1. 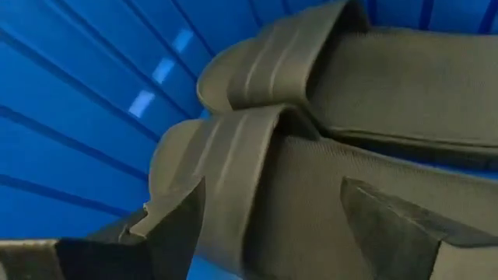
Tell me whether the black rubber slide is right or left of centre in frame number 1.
right
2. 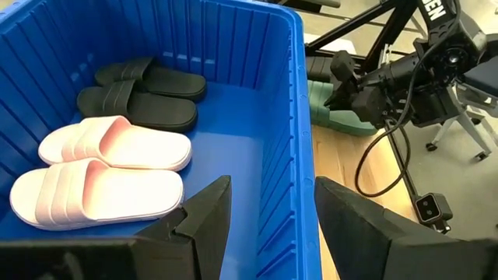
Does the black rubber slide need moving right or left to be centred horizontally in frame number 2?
right
